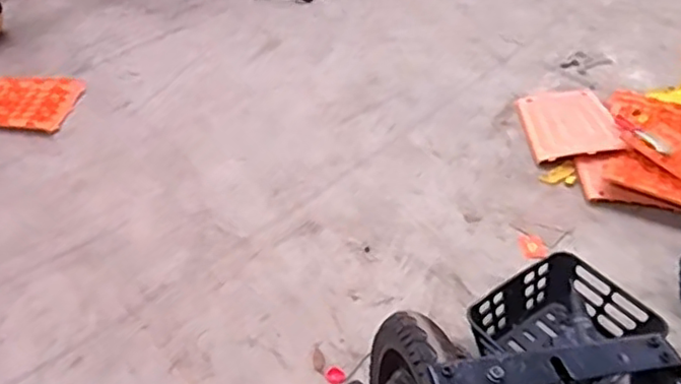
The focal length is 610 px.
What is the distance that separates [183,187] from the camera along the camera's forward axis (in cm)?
170.0

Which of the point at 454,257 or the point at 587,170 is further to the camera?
the point at 587,170

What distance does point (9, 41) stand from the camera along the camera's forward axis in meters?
2.200

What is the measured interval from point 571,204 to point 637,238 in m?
0.187

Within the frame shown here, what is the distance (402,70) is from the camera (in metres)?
2.347

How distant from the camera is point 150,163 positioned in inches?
69.59

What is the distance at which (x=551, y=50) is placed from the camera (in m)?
2.525

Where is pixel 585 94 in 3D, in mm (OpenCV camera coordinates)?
(834, -327, 2142)

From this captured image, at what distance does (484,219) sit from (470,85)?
2.471 feet

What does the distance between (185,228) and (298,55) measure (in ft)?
3.439

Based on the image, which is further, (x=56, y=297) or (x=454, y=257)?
(x=454, y=257)

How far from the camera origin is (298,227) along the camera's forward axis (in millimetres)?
1602

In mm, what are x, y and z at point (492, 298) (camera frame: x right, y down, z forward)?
(319, 224, 1287)

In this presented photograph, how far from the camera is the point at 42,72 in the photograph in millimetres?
2076

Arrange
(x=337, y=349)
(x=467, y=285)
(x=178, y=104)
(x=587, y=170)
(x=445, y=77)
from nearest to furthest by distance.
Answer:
1. (x=337, y=349)
2. (x=467, y=285)
3. (x=587, y=170)
4. (x=178, y=104)
5. (x=445, y=77)

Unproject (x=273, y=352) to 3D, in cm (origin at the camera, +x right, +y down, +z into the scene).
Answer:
(-14.2, 33.9, 127.7)

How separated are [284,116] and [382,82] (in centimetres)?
45.4

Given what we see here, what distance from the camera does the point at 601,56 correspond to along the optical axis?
2.509m

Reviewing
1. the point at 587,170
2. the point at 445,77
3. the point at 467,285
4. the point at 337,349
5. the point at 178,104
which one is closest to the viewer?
the point at 337,349

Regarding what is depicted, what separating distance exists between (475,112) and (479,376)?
1.721m

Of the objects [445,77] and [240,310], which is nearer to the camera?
[240,310]

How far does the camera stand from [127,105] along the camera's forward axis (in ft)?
6.543

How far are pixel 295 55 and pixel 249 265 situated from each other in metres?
1.137
